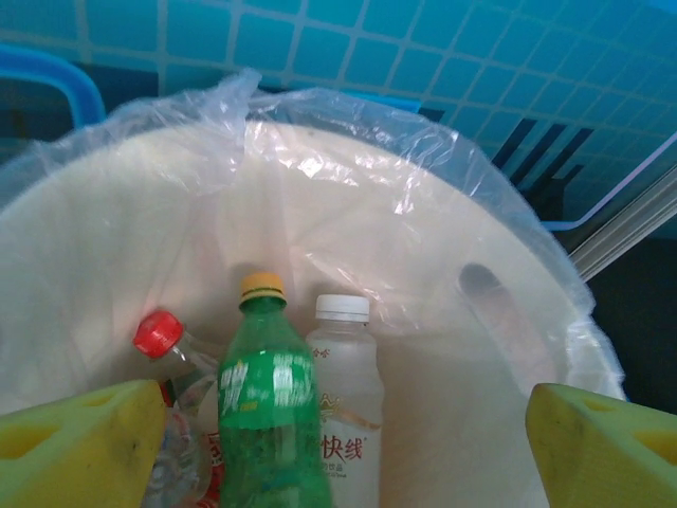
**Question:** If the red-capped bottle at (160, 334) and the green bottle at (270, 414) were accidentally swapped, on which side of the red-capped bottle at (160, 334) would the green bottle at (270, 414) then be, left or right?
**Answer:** left

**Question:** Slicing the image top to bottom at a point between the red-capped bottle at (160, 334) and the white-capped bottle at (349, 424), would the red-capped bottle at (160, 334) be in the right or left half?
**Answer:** left

